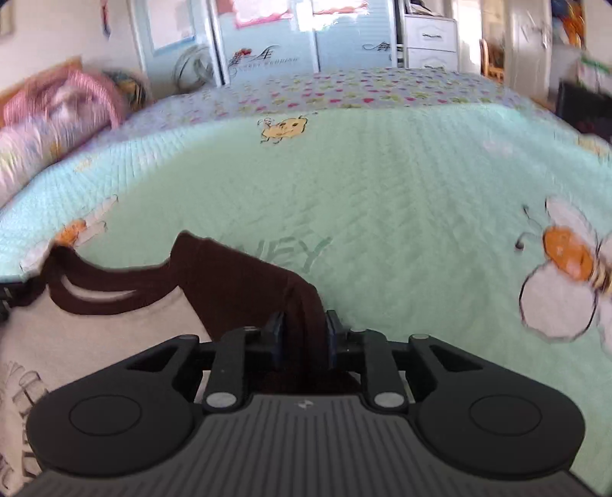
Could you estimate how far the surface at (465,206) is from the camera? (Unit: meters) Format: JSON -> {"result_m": 0.218}
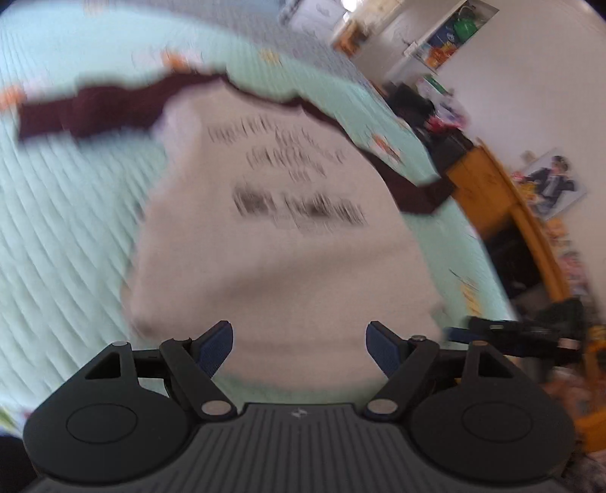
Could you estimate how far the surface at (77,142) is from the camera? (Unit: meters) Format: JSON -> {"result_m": 0.223}
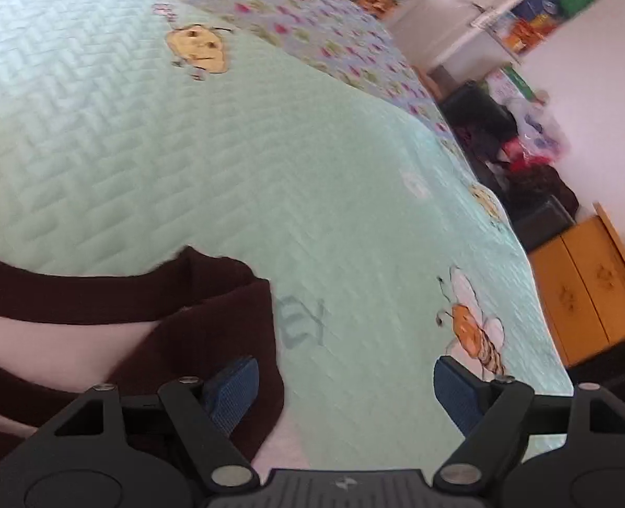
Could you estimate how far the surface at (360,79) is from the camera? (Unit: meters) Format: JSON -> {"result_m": 0.627}
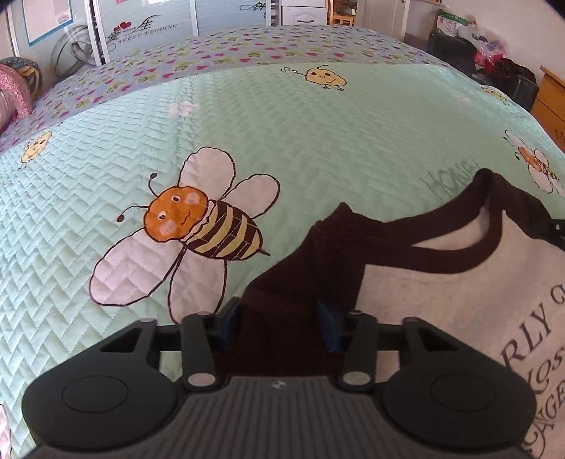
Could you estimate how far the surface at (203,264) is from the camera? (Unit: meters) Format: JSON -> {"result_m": 0.176}
